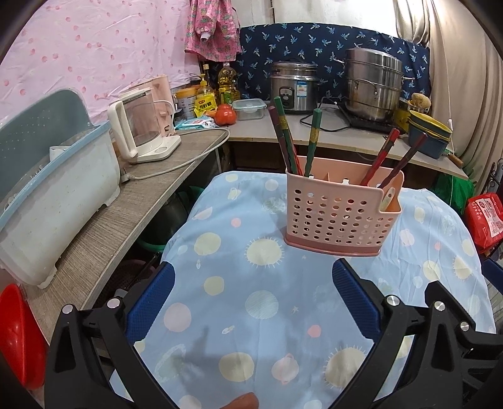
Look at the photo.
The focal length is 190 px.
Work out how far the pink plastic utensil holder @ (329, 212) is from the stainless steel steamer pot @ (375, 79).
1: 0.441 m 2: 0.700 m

2

